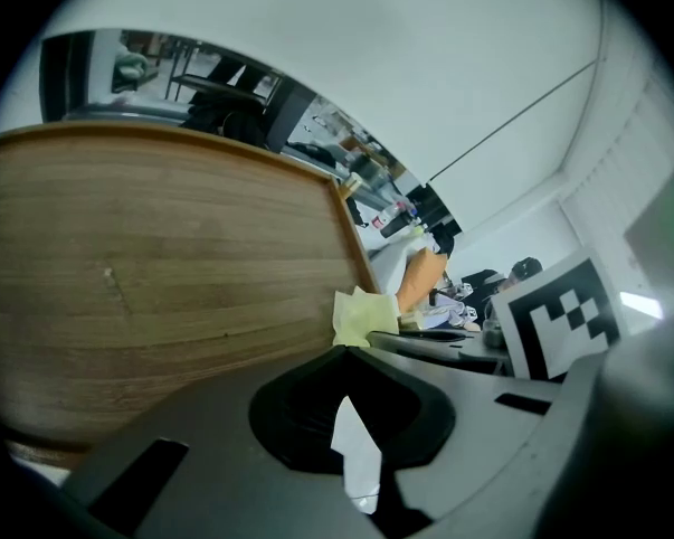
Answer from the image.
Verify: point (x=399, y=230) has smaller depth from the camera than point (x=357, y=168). yep
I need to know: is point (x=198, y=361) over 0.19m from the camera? nope
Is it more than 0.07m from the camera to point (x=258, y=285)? yep
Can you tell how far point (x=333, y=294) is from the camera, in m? I'd say 0.183m.
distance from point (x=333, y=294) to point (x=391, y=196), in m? It comes to 1.577m.
